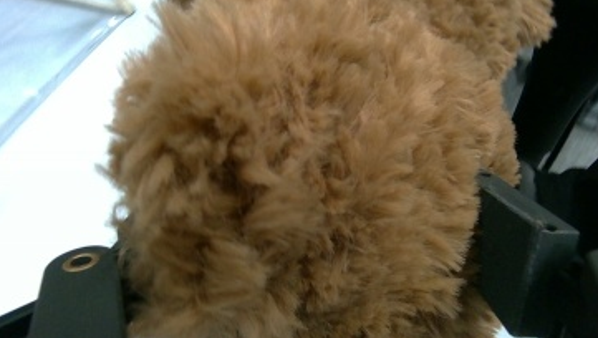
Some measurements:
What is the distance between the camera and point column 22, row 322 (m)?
0.061 metres

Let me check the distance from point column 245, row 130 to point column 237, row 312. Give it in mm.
31 millimetres

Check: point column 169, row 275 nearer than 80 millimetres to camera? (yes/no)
yes

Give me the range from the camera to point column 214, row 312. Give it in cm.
6.2 centimetres

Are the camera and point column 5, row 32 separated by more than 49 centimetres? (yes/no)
no

